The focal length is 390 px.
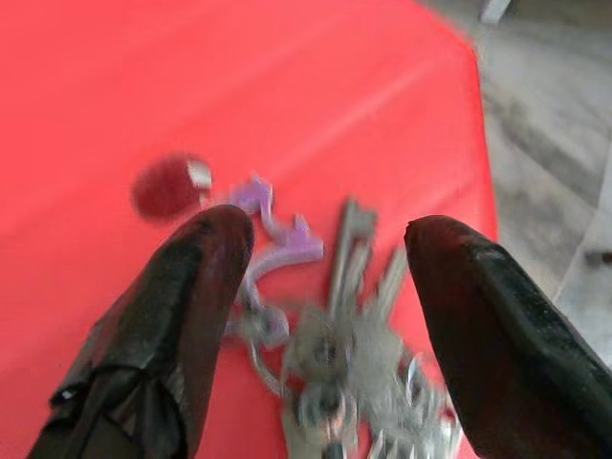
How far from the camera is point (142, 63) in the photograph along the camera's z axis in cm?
16.8

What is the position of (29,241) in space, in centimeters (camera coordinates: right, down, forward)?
(-9.5, 0.5, 13.4)

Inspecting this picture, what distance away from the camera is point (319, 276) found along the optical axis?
0.134m

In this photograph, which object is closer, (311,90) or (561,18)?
(311,90)

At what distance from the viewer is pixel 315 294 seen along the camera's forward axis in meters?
0.130

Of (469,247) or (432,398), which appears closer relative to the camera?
(469,247)

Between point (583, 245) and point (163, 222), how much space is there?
27.75 inches

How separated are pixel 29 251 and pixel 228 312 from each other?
93 millimetres

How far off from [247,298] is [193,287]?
62mm

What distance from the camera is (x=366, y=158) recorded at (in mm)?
152

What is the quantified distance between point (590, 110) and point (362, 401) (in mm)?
896

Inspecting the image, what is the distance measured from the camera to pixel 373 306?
0.127 m

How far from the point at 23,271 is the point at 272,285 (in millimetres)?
84

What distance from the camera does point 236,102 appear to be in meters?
0.160

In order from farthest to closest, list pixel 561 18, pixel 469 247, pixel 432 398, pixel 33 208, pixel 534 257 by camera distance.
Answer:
pixel 561 18, pixel 534 257, pixel 33 208, pixel 432 398, pixel 469 247

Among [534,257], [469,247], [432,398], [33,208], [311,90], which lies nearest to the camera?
[469,247]

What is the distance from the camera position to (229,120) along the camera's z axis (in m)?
0.157

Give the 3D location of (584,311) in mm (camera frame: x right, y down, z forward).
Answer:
(436, 130, 579)

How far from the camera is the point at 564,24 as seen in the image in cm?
83.8

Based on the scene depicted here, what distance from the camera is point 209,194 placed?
14.5 cm

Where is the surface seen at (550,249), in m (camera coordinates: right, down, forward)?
(0.407, 0.037, 0.616)

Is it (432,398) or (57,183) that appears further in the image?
(57,183)

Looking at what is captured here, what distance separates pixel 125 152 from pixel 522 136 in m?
0.760
